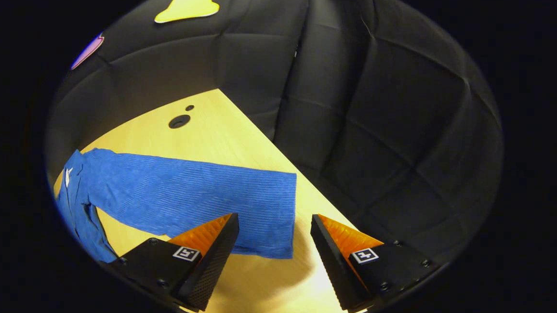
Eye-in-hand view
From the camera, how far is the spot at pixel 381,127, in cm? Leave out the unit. 38.3
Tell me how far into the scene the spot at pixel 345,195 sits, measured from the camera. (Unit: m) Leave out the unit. 0.608
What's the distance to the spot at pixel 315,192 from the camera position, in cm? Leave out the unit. 19.6
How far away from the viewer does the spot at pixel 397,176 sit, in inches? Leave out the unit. 15.8
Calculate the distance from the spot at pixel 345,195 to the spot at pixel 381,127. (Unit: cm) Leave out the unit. 36.7
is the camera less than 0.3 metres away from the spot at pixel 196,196 Yes.
